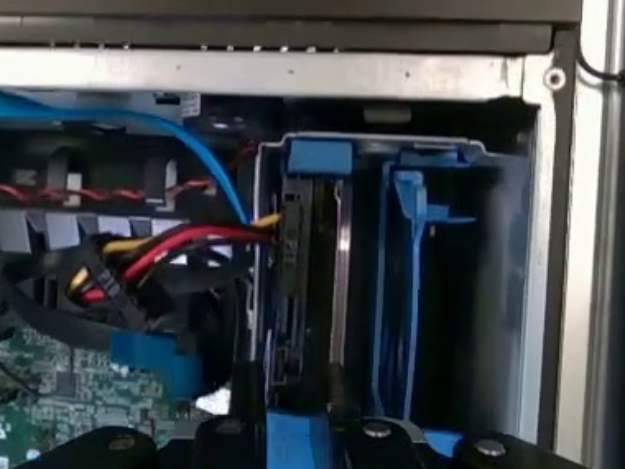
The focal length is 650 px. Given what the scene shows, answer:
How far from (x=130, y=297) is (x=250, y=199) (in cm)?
8.9

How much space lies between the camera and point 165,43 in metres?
0.159

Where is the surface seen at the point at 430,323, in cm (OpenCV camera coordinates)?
(3.8, 2.9, 21.7)

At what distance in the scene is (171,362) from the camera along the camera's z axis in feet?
0.443

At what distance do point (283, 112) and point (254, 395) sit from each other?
8.5 centimetres

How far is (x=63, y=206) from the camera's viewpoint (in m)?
0.231

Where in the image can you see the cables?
(158,254)

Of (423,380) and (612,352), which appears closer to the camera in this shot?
(423,380)

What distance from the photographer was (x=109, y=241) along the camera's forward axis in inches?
5.63

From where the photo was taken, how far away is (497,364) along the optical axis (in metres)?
0.198

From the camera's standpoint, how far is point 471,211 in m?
0.210

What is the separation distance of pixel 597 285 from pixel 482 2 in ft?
0.686

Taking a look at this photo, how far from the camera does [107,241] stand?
0.143 m

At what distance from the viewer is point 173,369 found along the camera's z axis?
5.28 inches

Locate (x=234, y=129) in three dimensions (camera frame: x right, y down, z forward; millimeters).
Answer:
(-24, -32, 193)

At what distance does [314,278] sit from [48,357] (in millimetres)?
202

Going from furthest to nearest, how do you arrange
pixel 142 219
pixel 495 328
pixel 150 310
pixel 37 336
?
pixel 37 336 > pixel 142 219 > pixel 495 328 > pixel 150 310

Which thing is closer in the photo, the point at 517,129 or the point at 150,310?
the point at 150,310
